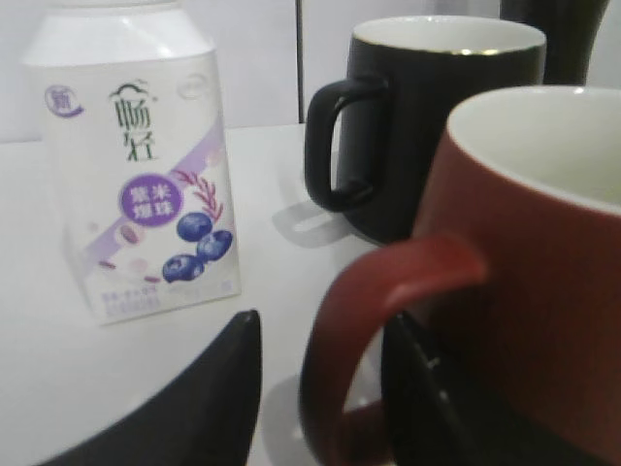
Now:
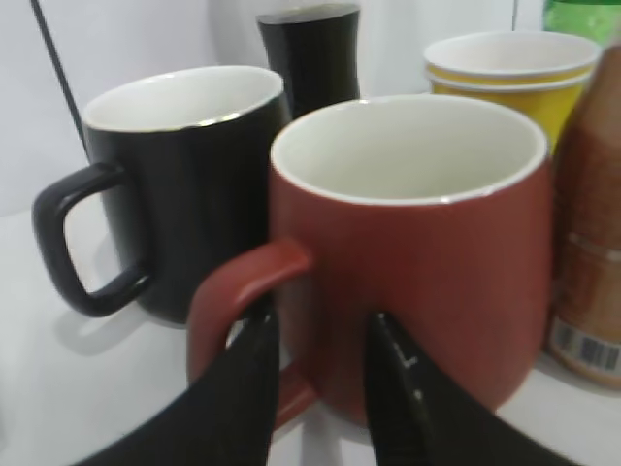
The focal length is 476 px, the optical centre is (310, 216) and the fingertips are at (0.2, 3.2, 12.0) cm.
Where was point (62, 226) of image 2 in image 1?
[333, 125]
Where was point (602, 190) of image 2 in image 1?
out of view
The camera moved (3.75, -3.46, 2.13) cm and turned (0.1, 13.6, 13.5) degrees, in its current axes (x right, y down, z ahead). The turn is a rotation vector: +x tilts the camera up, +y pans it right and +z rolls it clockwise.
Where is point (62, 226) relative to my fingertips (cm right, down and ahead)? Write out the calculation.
In image 1: (333, 125)
Lens distortion: small
Without the rotation = (333, 125) rotated by (-0.1, -13.6, -13.5) degrees = (197, 134)
Disparity in x = 197 - 62 = 135 px
Pixels from centre = 197 - 310 = -113 px
Depth = (focal length * move right - pixels from centre * move ahead) / disparity = (476 * 3.75 - (-113) * 2.13) / 135 = (1785 - (-240.69)) / 135 = 2025.69 / 135 = 15.0 cm
Right of the camera = (x - centre x) * depth / focal length = (62 - 310) * 15.0 / 476 = -7.8 cm
Down from the camera = (y - centre y) * depth / focal length = (226 - 216) * 15.0 / 476 = 0.3 cm
From the fingertips = (right, down, depth) - fingertips = (-7.8, 0.3, 15.0) - (0.2, 3.2, 12.0) = (-8.0, -2.9, 3.0) cm
Is that point where the fingertips would close? no
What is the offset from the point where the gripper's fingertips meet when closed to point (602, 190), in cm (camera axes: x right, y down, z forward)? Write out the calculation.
In image 1: out of view, so can't triangulate
Depth ≈ 13.6 cm
Right of the camera = (x - centre x) * depth / focal length = (602 - 310) * 13.6 / 476 = 8.3 cm
Down from the camera = (y - centre y) * depth / focal length = (190 - 216) * 13.6 / 476 = -0.7 cm
From the fingertips = (right, down, depth) - fingertips = (8.3, -0.7, 13.6) - (0.2, 3.2, 12.0) = (8.1, -3.9, 1.6) cm
Is that point where the fingertips would close? no
